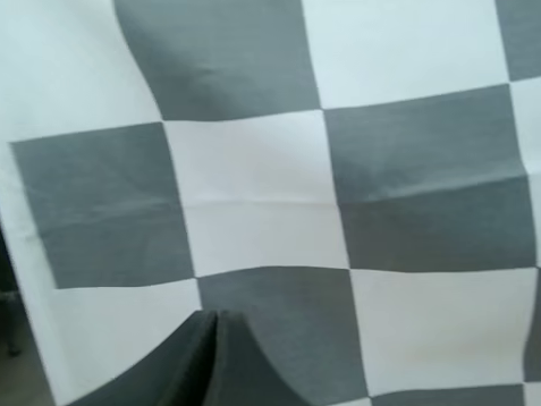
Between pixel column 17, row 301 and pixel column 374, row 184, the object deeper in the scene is pixel column 17, row 301.
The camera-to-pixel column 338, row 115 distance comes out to 14.6 inches.
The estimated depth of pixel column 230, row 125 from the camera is 15.2 inches.
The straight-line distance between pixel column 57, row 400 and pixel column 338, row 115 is 17.6 inches.
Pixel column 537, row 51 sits 14.0 inches from the camera.
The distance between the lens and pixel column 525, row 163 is 14.1 inches.
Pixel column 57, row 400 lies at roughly 19.6 inches from the camera.
